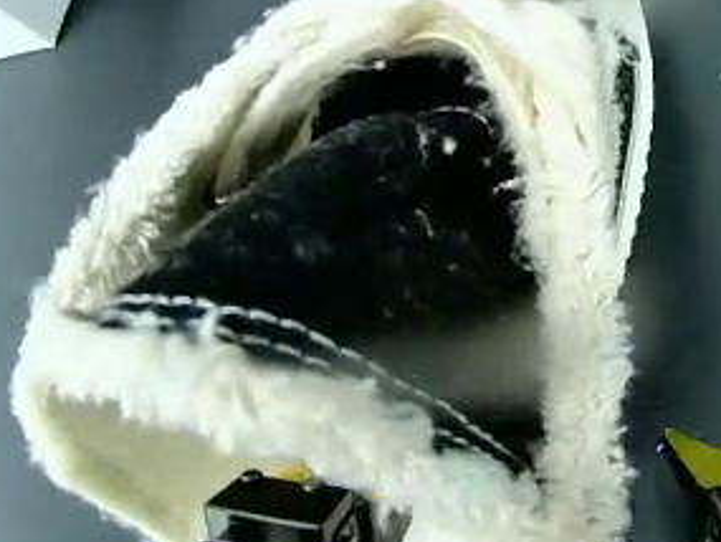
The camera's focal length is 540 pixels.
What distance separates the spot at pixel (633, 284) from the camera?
14.4 centimetres.
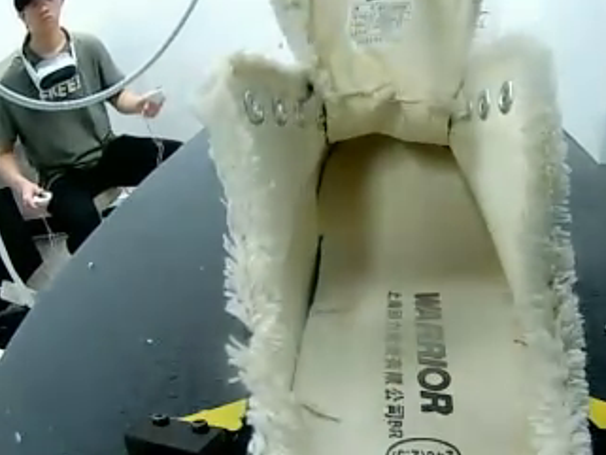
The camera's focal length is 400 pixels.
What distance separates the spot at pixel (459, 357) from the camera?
10.2 centimetres.
